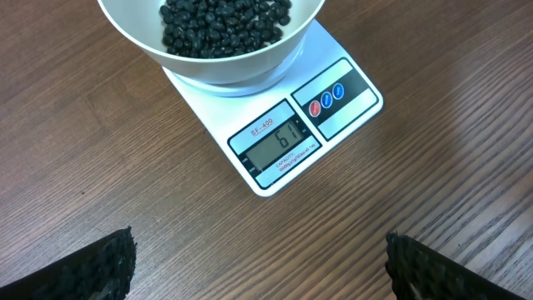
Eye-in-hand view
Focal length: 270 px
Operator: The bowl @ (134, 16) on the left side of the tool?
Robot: Yes
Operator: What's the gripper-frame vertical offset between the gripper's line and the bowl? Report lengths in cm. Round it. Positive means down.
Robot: -7
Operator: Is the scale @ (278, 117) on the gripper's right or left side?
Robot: right
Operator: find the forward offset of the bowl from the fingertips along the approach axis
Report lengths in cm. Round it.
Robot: 17
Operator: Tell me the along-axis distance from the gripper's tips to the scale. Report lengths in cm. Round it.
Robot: 16
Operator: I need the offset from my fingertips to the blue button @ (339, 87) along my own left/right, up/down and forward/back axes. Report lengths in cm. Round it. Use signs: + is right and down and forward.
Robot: (7, -1, 18)
